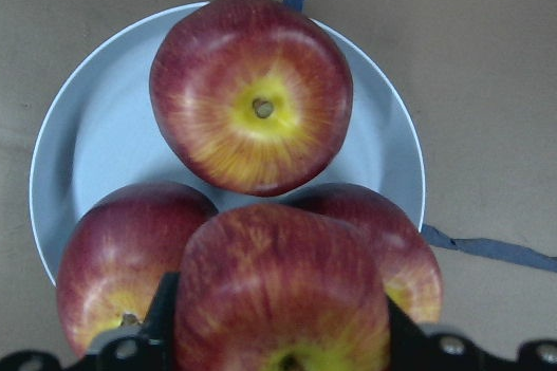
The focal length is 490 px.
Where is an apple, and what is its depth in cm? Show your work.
Pixel: (252, 81)
Edges: (191, 13), (313, 175)
Apparent size = √((313 - 191)² + (175 - 13)²) = 203 px
Real size ≈ 7.5 cm
Distance = focal length × real size / apparent size = 490 × 7.5 / 203 = 18.1 cm
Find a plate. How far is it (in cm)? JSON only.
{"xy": [98, 145], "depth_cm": 23.5}
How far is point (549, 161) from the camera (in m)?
0.247
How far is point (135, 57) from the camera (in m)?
0.224
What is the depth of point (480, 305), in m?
0.258
